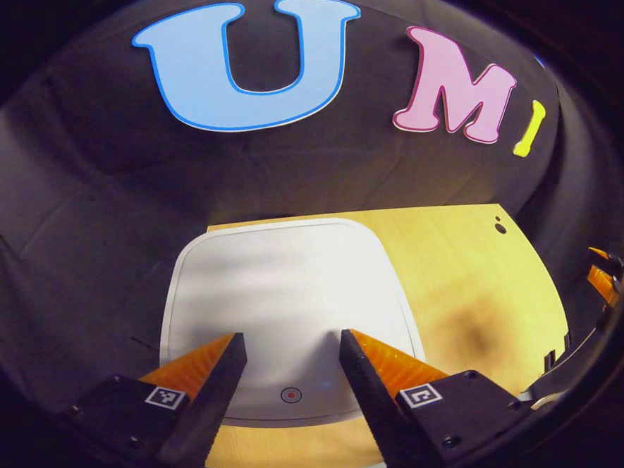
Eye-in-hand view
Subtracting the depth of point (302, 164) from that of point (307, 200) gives 11.4 cm.
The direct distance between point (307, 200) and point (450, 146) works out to 40.9 cm.
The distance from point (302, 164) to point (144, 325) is 70.9 cm.
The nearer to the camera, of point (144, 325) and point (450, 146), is point (450, 146).
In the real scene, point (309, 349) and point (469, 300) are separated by 52.6 cm, point to point.
